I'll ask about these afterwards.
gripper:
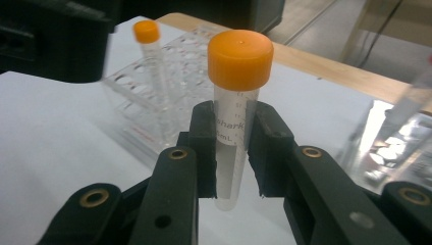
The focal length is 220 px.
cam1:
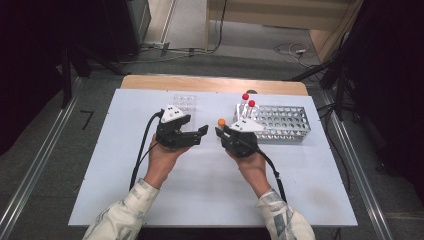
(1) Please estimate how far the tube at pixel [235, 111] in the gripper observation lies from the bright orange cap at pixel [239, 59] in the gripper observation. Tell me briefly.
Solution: Roughly 0.7 inches in a straight line.
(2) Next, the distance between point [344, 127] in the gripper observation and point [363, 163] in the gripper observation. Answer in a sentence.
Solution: They're about 5.3 inches apart.
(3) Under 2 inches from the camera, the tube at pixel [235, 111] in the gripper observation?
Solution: no
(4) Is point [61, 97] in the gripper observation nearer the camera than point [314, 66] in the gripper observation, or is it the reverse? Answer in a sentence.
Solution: Point [61, 97] in the gripper observation is nearer.
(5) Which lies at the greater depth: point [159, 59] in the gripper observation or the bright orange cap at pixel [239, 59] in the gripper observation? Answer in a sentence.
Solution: Point [159, 59] in the gripper observation is further away.
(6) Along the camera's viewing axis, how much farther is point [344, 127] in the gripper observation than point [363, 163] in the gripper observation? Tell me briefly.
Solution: Around 4.7 inches, I think.
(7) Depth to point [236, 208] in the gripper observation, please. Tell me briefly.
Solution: 7.9 inches, roughly.
